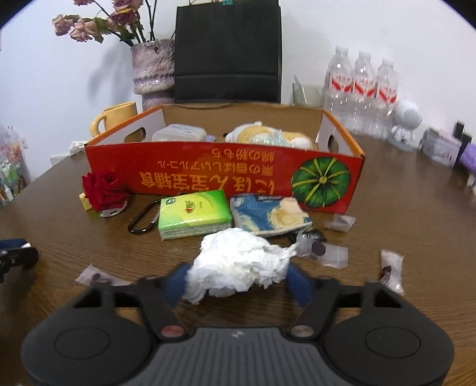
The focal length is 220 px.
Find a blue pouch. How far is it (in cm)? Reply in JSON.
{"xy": [268, 214], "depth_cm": 19.5}
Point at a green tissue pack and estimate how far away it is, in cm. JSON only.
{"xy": [193, 214], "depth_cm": 19.5}
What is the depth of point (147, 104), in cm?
51.7
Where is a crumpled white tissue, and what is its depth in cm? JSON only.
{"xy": [238, 264], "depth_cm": 12.1}
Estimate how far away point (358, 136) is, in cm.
47.7
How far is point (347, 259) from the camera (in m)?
0.172
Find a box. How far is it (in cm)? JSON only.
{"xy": [223, 175], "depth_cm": 22.2}
